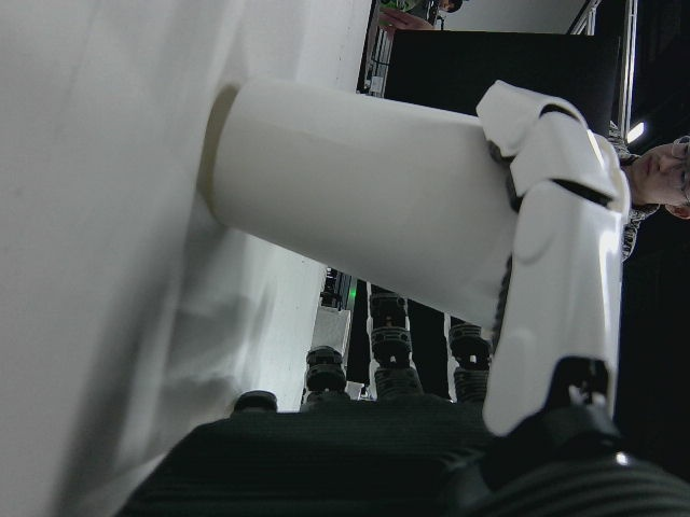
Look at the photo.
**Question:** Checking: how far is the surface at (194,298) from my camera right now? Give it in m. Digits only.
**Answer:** 0.164

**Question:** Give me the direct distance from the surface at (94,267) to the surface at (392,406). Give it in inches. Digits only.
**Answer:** 2.8

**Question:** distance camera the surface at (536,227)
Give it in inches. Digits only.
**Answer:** 3.5

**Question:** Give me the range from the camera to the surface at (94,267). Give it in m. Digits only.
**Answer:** 0.105

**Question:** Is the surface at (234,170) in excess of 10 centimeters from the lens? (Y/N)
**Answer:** Y

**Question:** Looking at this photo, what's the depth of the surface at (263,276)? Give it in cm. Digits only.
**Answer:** 25.4

